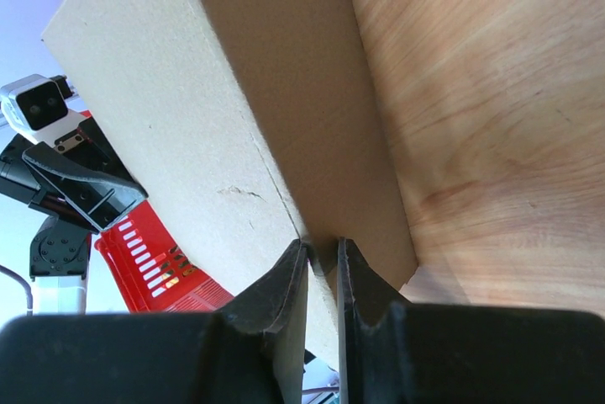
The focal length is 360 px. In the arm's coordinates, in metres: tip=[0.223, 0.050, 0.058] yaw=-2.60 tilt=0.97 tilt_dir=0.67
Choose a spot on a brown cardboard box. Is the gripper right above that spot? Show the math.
Brown cardboard box: at (223, 84)
Where the gripper would land: (363, 209)
Gap right in the image ~ -0.040 m
Gap up in the image ~ 0.056 m
Image right, in the arm's axes = (cos(yaw), sin(yaw)) = (cos(-2.60), sin(-2.60)) = (-0.857, -0.516)
Image up, in the arm's axes = (-sin(yaw), cos(yaw)) = (0.516, -0.857)
Move = gap right * image right + gap up * image up = -0.040 * (-0.857, -0.516) + 0.056 * (0.516, -0.857) = (0.063, -0.027) m
New position = tip + move = (0.223, 0.050) + (0.063, -0.027) = (0.286, 0.023) m
Distance to move = sqrt(0.063**2 + (-0.027)**2) = 0.069 m
Lined up (within 0.02 m)? 0.069 >= 0.02, so no
